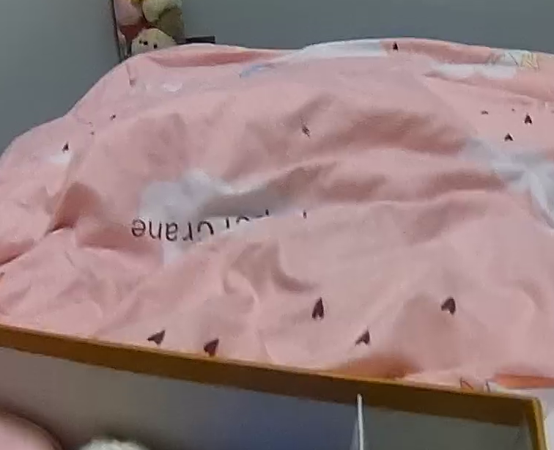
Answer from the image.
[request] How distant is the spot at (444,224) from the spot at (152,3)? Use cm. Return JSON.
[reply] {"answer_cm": 183.7}
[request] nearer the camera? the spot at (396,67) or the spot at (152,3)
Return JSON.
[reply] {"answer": "spot at (396,67)"}
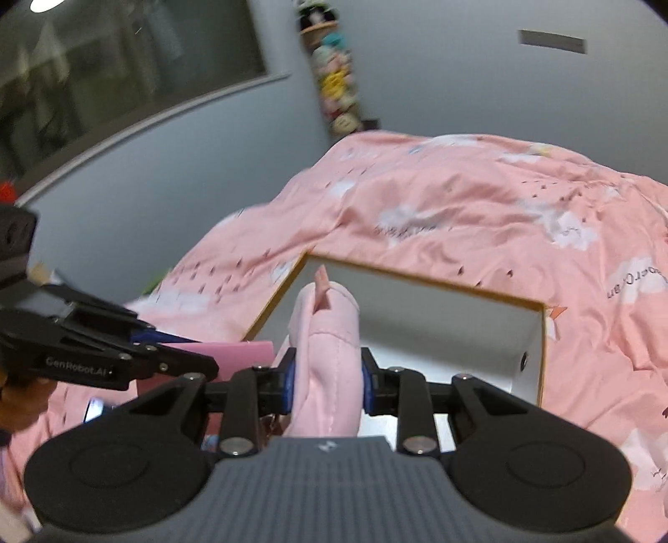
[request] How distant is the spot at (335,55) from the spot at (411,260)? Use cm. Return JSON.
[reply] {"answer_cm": 184.1}
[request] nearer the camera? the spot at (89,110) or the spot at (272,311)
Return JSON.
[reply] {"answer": "spot at (272,311)"}
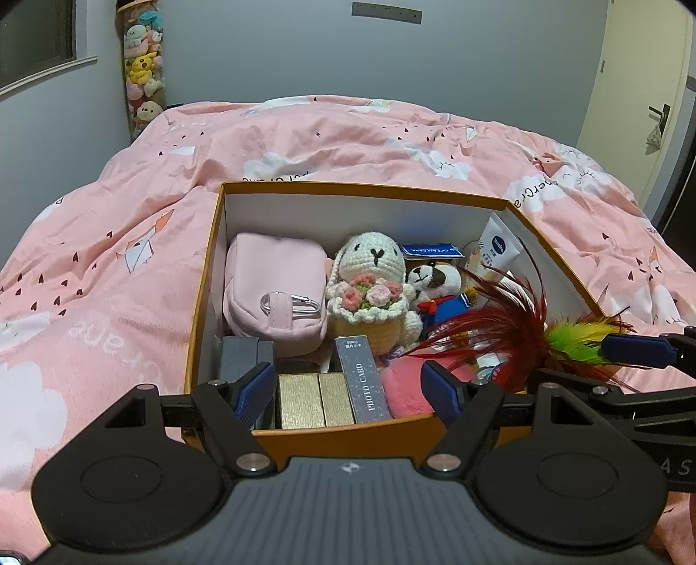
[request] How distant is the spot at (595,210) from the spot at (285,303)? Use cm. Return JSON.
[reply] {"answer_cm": 68.3}
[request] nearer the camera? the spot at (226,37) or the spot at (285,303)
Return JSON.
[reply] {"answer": "spot at (285,303)"}
